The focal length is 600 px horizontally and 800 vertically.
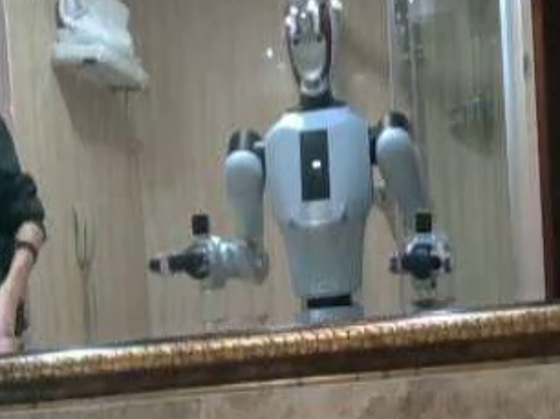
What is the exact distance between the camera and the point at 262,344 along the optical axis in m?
0.72

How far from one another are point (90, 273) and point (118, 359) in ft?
6.80

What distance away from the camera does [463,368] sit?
26.87 inches

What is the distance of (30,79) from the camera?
250.2cm

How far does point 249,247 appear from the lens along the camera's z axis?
169.0 centimetres

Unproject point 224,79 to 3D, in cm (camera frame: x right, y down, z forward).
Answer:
(-27.3, -49.3, 320.9)

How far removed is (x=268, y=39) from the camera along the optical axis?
3.17m

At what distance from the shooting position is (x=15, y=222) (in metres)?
1.80

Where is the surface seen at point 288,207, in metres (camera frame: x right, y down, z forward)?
(0.024, -0.001, 1.559)

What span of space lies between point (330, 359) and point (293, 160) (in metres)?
0.87

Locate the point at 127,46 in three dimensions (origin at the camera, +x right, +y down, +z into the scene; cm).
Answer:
(-65.4, -52.7, 282.2)

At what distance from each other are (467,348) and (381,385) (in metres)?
0.11

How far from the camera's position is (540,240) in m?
1.80

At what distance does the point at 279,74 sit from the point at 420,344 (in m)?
2.41

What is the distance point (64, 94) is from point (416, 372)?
7.619 feet

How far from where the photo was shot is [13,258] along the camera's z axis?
1.77 metres

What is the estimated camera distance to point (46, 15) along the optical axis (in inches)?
103.95

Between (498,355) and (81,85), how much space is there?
249.1 centimetres
